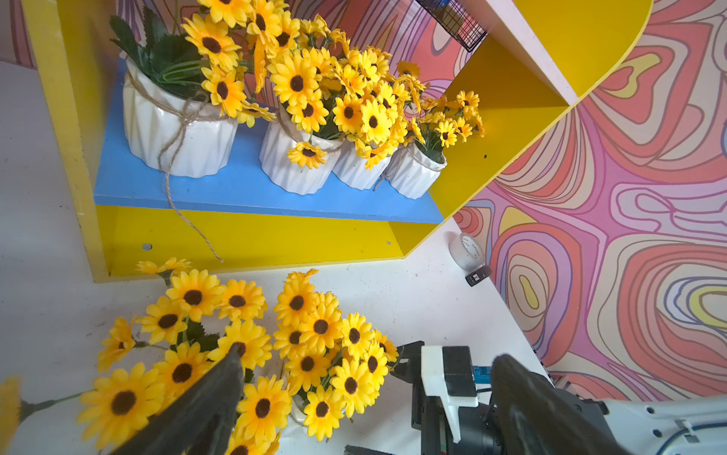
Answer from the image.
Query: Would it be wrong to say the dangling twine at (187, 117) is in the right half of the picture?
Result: yes
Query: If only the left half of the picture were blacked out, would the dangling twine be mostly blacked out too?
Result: yes
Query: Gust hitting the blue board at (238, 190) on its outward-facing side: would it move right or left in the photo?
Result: right
